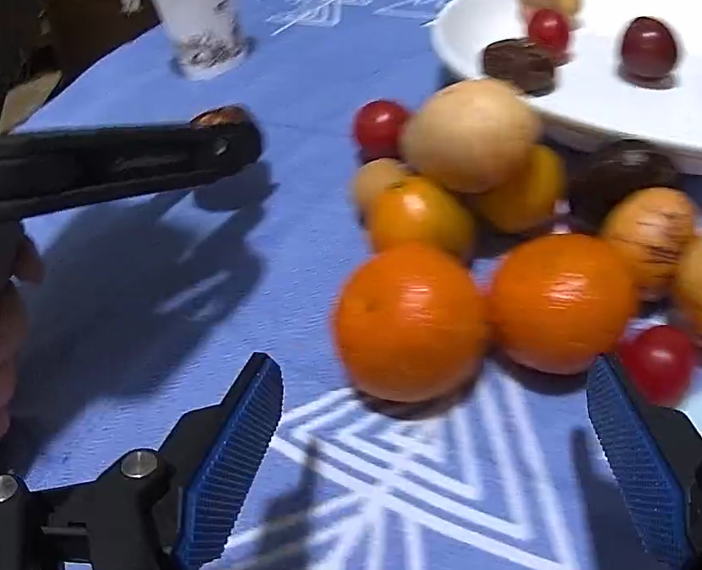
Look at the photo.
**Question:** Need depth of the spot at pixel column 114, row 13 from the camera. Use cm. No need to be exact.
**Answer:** 128 cm.

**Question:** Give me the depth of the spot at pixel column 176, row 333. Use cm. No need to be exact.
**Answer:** 20 cm.

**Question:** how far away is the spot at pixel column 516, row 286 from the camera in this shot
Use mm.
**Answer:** 144 mm.

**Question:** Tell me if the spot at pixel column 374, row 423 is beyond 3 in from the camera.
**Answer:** Yes.

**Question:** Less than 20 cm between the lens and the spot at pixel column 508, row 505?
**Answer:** Yes.

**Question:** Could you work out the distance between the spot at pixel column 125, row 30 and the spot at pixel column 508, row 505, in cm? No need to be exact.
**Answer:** 160 cm.

